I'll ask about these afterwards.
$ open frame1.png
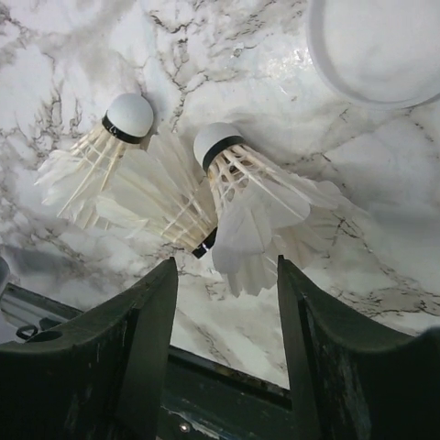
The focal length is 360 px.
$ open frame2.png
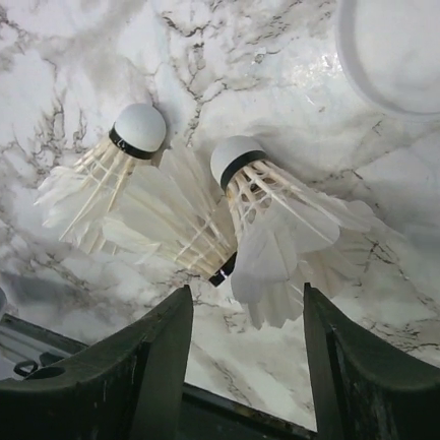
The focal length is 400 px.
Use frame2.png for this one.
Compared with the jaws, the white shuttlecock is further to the left in the image.
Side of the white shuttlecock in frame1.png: left.
